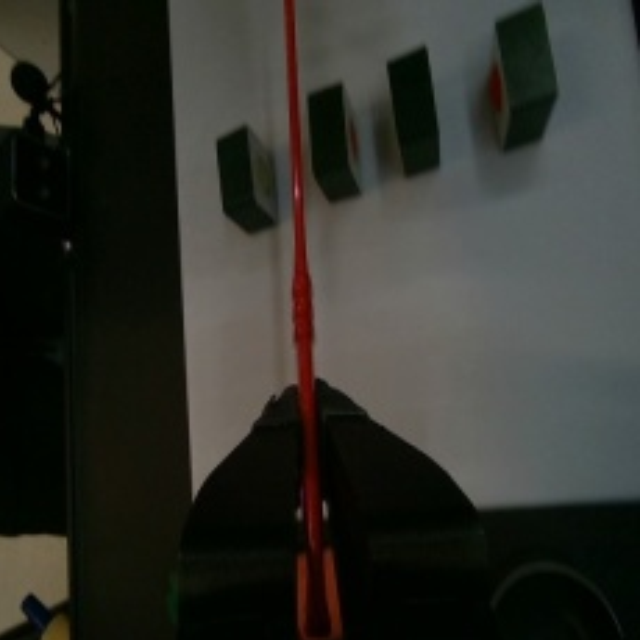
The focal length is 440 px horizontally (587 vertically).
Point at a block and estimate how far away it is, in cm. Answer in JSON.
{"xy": [410, 79], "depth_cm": 21.8}
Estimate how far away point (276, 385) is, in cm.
27.6
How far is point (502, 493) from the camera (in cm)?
22.6
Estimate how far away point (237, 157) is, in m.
0.252
